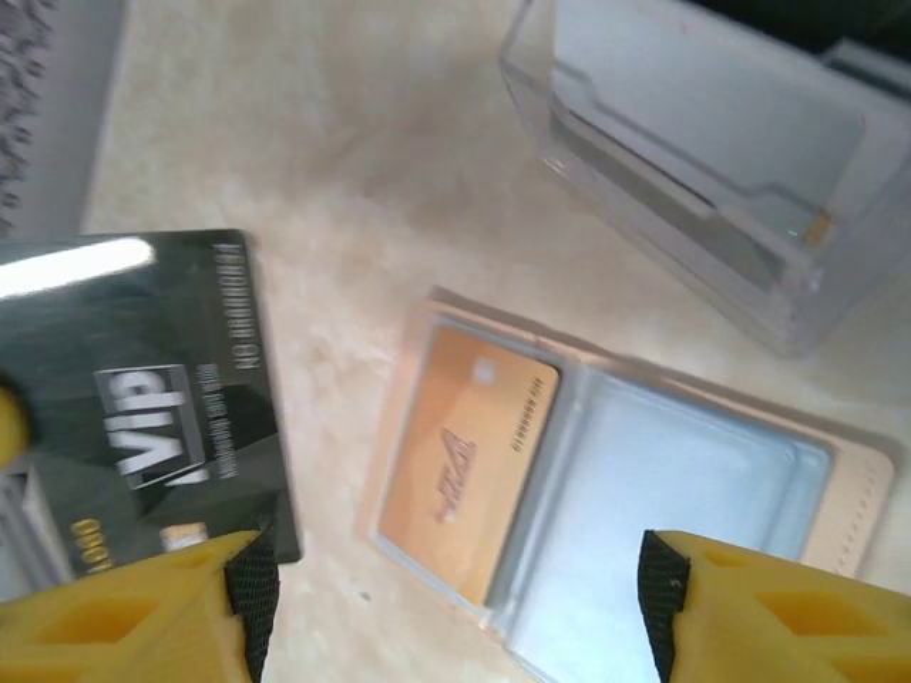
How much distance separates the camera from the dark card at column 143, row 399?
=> 0.117 m.
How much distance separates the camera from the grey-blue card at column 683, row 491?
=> 0.151 m.
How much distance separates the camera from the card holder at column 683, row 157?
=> 0.137 m.
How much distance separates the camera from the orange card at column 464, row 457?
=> 0.198 m.
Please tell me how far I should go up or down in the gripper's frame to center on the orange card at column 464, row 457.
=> 0.049 m down.
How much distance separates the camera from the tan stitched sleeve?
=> 0.133 m.
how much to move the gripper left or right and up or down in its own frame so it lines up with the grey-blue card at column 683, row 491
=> 0.061 m to the right, 0.029 m down.
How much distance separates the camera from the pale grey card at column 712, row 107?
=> 0.124 m.
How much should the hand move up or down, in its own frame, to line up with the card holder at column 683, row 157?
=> 0.055 m up.
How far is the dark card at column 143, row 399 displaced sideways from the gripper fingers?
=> 0.066 m to the left.
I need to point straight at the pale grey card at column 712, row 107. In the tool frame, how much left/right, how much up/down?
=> 0.057 m to the right, 0.067 m up.
